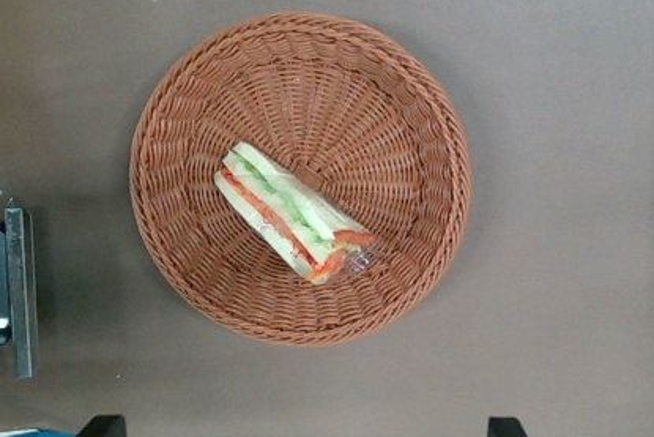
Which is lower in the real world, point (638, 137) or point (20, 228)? Point (638, 137)
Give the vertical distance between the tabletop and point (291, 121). About 0.7 in
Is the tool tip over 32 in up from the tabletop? No
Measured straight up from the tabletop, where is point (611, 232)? About 0.0 in
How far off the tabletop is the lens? About 22.4 in
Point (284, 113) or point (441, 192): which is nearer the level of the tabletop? Point (284, 113)
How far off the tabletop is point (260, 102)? About 0.6 in
